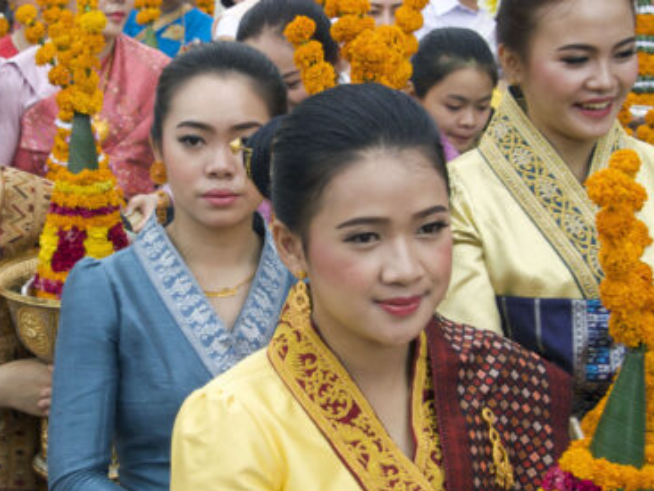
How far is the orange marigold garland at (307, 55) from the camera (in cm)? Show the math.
Opposite edges: (295, 17), (325, 90)
Physical span ≈ 16.0 cm
Span in pixels = √((325 - 295)² + (90 - 17)²) = 79 px
Focal length ≈ 1150 px
Depth = focal length × physical span / span in pixels = 1150 × 16.0 / 79 = 232.9 cm
